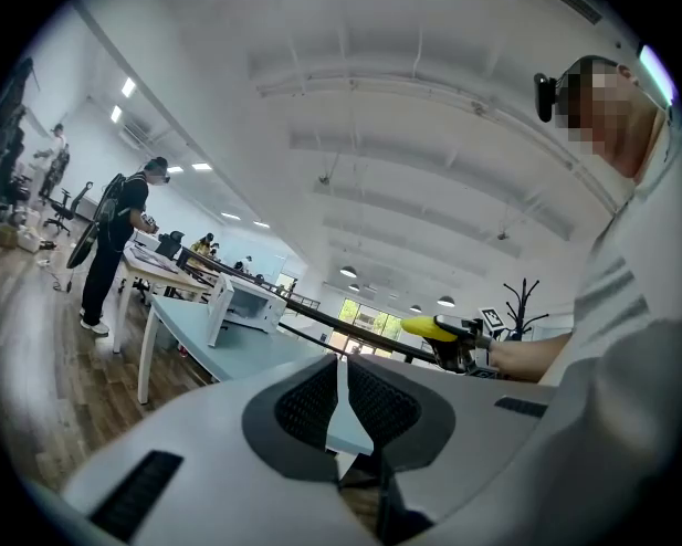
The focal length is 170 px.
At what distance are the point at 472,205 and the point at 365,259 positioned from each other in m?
3.819

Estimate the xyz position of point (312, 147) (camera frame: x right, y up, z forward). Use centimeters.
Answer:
(-49.8, 221.0, 251.1)

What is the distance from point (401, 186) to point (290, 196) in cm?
235.1

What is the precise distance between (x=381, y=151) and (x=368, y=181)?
2.891 ft

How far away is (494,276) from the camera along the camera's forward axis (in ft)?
12.792

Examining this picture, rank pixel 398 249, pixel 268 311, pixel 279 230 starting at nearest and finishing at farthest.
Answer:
1. pixel 268 311
2. pixel 279 230
3. pixel 398 249

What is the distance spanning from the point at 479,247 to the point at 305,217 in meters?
4.534

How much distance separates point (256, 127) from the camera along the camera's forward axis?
1847 mm

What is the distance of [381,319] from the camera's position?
6.187 metres

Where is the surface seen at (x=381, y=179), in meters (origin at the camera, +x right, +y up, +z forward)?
(0.808, 1.844, 3.000)

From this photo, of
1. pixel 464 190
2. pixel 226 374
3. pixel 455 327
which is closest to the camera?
pixel 455 327

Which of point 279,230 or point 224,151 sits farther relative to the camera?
point 279,230

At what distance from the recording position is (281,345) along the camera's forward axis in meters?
0.935

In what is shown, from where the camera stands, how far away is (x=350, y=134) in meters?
2.183

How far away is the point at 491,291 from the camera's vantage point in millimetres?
4372

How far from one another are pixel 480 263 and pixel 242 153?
5807 millimetres

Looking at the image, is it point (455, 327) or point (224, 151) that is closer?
point (455, 327)

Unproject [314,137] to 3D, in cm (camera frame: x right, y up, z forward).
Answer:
(-45.0, 234.5, 240.6)

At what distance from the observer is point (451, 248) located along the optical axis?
3904 millimetres

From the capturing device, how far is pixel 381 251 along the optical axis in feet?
16.973

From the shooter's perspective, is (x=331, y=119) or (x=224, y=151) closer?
(x=224, y=151)

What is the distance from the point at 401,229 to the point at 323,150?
266.5 cm

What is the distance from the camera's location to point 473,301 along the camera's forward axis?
515.5 cm
